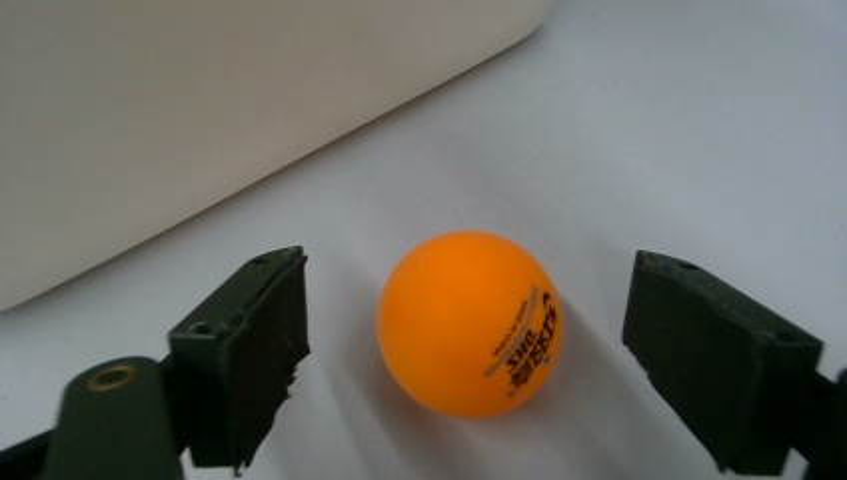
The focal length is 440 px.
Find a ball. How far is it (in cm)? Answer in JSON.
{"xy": [470, 323], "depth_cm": 8.0}
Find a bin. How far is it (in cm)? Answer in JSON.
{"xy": [200, 99], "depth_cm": 10.6}
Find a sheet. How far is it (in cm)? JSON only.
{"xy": [700, 129], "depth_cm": 15.1}
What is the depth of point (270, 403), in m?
0.073
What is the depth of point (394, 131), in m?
0.158
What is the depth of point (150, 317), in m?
0.125
